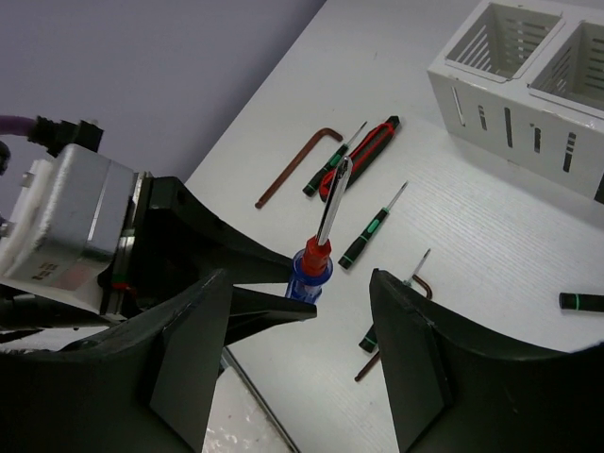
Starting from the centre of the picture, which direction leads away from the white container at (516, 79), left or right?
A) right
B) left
B

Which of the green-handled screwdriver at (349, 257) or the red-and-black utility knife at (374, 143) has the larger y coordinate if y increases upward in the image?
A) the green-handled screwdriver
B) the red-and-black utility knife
B

